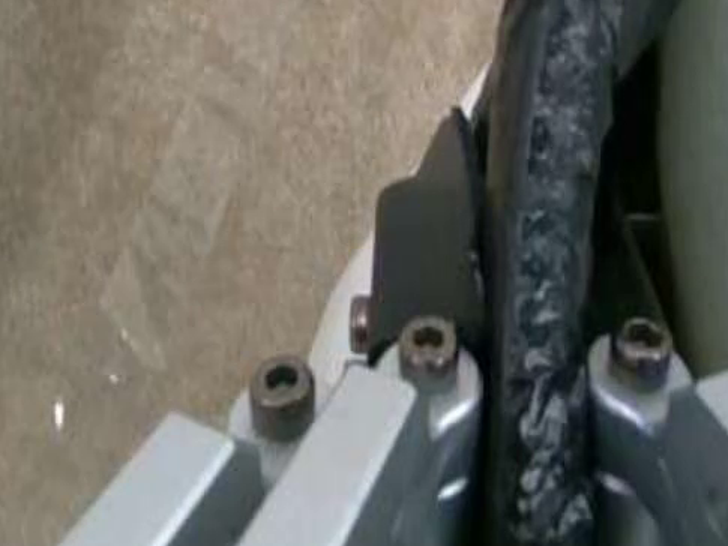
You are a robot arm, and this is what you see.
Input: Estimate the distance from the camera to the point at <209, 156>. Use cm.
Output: 51.5
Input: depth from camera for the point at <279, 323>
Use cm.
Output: 50.7
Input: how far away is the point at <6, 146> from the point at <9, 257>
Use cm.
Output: 5.5
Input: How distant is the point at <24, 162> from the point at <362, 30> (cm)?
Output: 25.6
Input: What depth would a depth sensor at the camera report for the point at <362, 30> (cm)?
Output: 58.4
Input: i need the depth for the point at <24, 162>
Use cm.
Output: 47.2
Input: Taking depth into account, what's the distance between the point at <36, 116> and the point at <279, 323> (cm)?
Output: 18.5
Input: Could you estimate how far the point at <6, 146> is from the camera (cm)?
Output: 47.1
